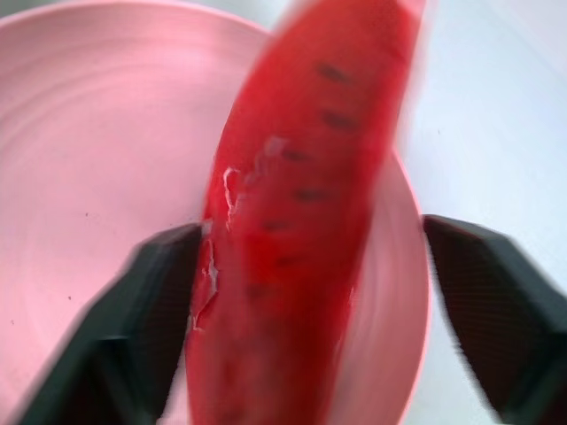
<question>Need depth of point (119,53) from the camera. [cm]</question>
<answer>13.7</answer>
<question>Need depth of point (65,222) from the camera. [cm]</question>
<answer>12.0</answer>
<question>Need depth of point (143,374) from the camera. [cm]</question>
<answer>6.3</answer>
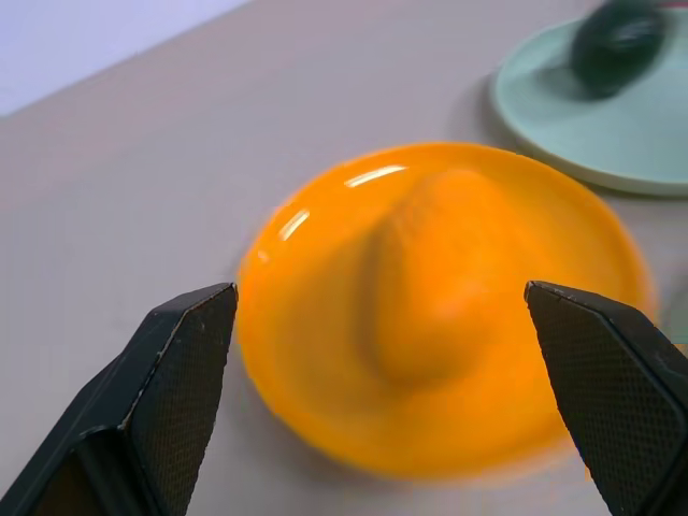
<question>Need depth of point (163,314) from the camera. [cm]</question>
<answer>7.4</answer>
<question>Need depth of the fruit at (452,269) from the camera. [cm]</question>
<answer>16.5</answer>
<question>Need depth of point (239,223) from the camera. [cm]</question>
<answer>28.1</answer>
